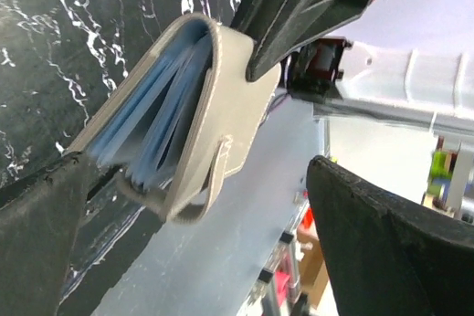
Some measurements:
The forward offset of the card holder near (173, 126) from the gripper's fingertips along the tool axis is 0.010 metres.
